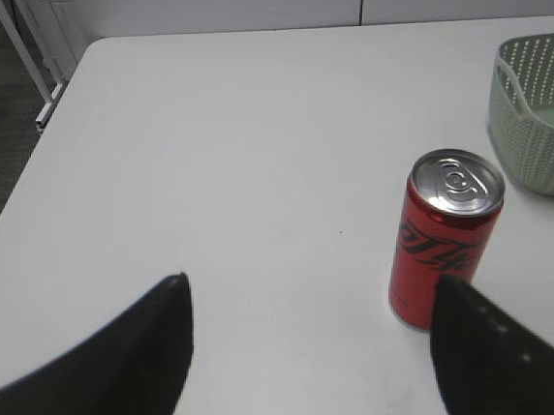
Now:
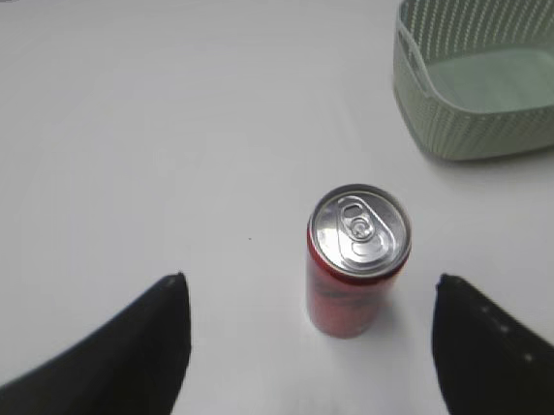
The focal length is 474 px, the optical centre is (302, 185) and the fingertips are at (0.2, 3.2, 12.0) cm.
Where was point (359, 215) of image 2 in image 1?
[456, 171]
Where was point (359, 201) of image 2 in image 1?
[456, 162]
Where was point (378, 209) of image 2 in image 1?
[472, 170]
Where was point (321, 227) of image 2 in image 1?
[421, 178]
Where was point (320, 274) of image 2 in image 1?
[416, 218]
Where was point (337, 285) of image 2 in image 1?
[432, 230]
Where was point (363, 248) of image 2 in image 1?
[459, 195]
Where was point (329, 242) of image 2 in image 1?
[428, 189]
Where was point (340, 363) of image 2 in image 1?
[418, 350]
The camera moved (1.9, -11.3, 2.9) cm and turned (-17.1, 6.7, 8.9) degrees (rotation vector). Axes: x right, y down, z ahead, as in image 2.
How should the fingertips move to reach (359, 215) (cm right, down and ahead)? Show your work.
Match in image 1: (456, 171)
Lens distortion: small
Corrected for the turn = (456, 171) rotated by (17.1, -6.7, -8.9) degrees = (389, 6)
Disparity in y = 6 - 215 = -209 px
Pixels from centre = 6 - 185 = -179 px
Depth = (focal length × move down - pixels from centre × move ahead) / disparity = (474 × (-11.3) - (-179) × 2.9) / (-209) = (-5356.2 - (-519.1)) / (-209) = -4837.1 / (-209) = 23.1 cm
Right of the camera = (x - centre x) × depth / focal length = (359 - 302) × 23.1 / 474 = 2.8 cm
Down from the camera = (y - centre y) × depth / focal length = (215 - 185) × 23.1 / 474 = 1.5 cm
Offset = (right, down, depth) - fingertips = (2.8, 1.5, 23.1) - (0.2, 3.2, 12.0) = (2.6, -1.7, 11.1) cm
Would closing now pinch that exact spot? no
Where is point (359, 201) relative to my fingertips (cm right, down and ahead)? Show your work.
Match in image 1: (456, 162)
Lens distortion: small
Corrected for the turn = (456, 162) rotated by (17.1, -6.7, -8.9) degrees = (388, -4)
Disparity in y = -4 - 201 = -205 px
Pixels from centre = -4 - 185 = -189 px
Depth = (focal length × move down - pixels from centre × move ahead) / disparity = (474 × (-11.3) - (-189) × 2.9) / (-205) = (-5356.2 - (-548.1)) / (-205) = -4808.1 / (-205) = 23.5 cm
Right of the camera = (x - centre x) × depth / focal length = (359 - 302) × 23.5 / 474 = 2.8 cm
Down from the camera = (y - centre y) × depth / focal length = (201 - 185) × 23.5 / 474 = 0.8 cm
Offset = (right, down, depth) - fingertips = (2.8, 0.8, 23.5) - (0.2, 3.2, 12.0) = (2.6, -2.4, 11.5) cm
Would closing now pinch that exact spot? no
